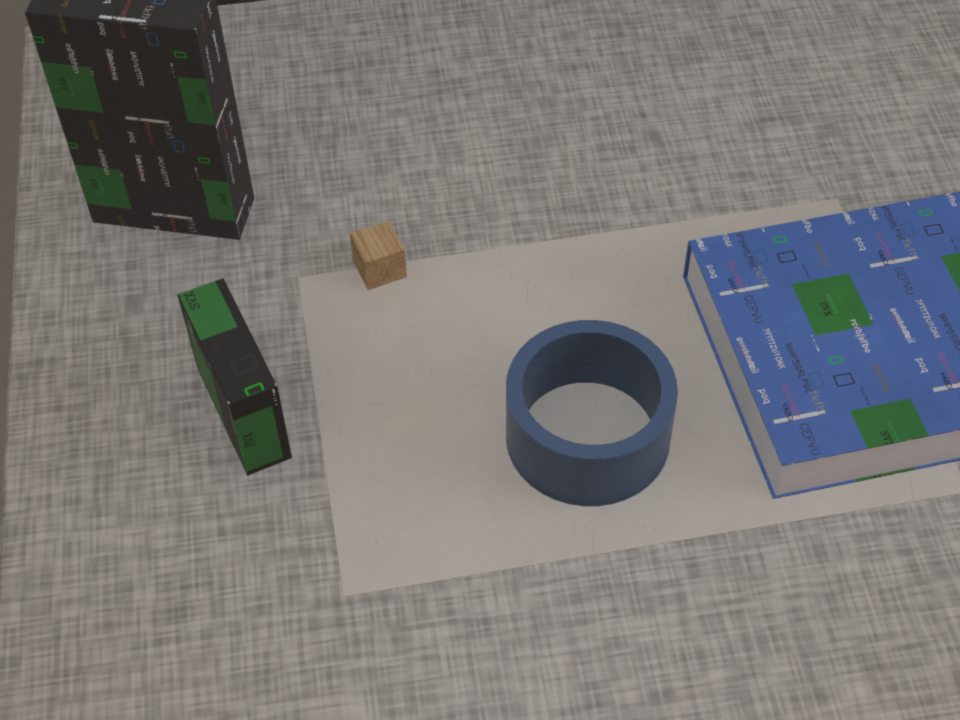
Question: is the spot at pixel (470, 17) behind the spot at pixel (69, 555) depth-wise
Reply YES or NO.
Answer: YES

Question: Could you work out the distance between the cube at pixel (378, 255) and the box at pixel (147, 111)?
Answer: 15.9 centimeters

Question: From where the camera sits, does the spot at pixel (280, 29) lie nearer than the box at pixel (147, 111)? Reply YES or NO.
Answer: NO

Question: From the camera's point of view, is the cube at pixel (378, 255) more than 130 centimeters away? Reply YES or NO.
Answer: NO

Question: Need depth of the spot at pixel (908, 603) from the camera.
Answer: 79.0 centimeters

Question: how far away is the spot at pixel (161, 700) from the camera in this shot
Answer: 76.2 centimeters

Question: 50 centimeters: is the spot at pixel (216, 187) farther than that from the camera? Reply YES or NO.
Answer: YES

